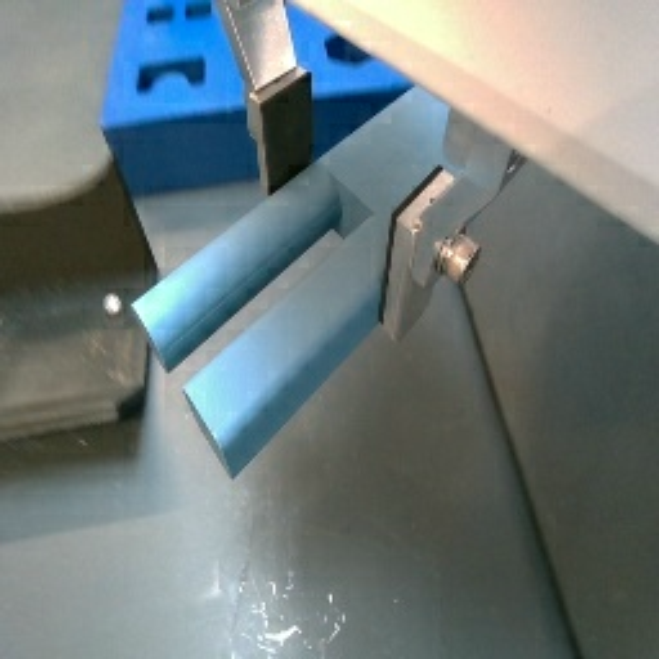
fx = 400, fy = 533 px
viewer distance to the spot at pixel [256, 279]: 146 mm
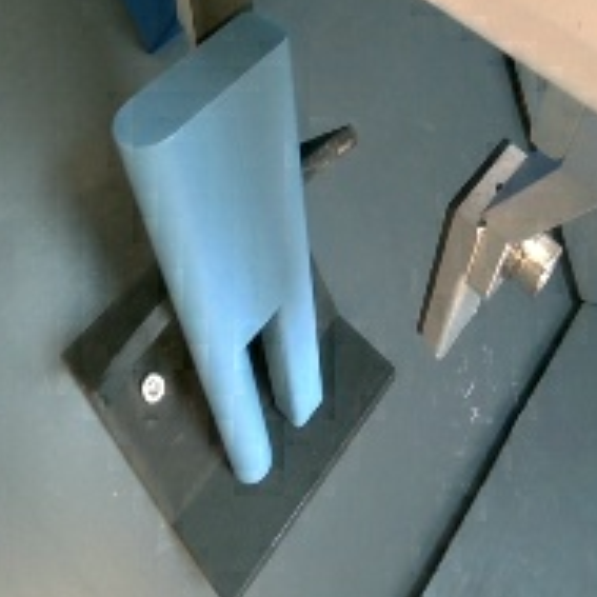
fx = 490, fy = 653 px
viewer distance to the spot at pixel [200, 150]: 128 mm
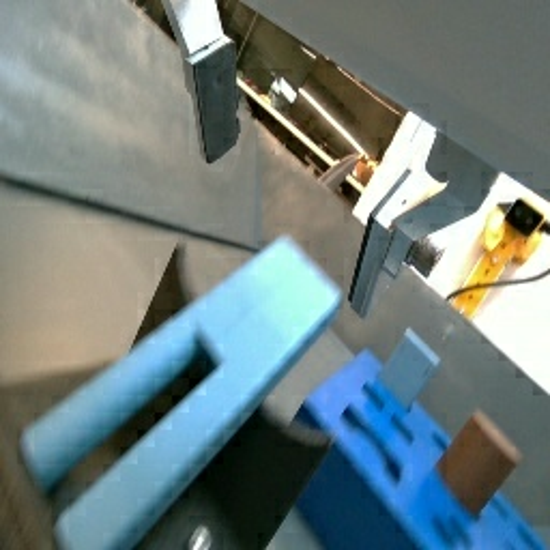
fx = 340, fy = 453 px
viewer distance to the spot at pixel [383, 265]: 115 mm
